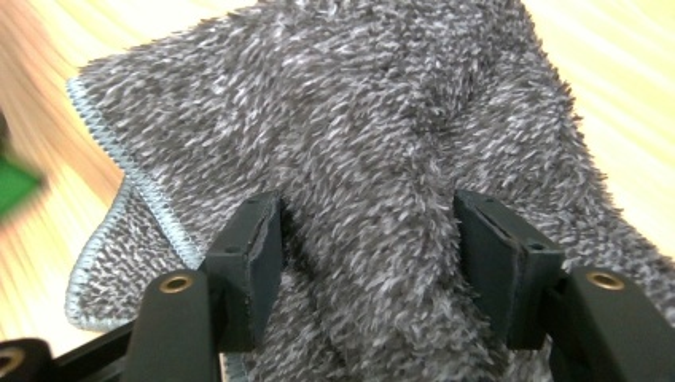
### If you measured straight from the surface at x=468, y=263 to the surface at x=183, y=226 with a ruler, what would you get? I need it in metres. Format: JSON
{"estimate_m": 0.09}

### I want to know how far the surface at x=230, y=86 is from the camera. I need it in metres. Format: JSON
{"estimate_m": 0.12}

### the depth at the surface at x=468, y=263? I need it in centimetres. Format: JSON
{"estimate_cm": 9}

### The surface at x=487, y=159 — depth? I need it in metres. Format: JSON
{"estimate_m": 0.12}

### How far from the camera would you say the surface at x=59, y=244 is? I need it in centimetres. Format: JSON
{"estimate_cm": 14}

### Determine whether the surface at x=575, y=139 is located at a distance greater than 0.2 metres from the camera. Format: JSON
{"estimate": false}

